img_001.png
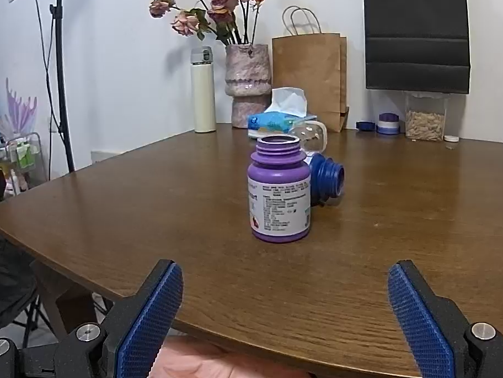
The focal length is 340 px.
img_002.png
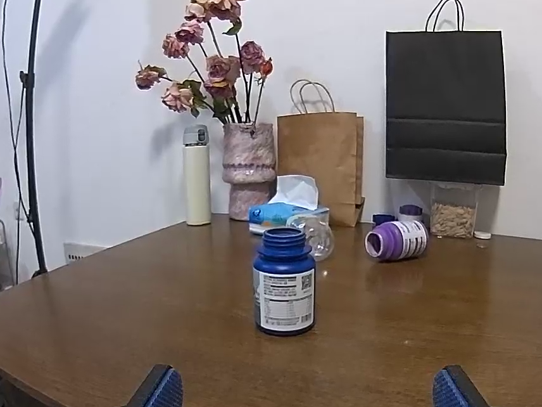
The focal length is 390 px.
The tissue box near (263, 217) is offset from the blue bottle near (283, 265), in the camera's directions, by 0.067 metres left, 0.091 metres up and 0.398 metres forward.
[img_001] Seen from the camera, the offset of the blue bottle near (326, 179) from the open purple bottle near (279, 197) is 0.053 metres right, 0.014 metres up and 0.080 metres forward.
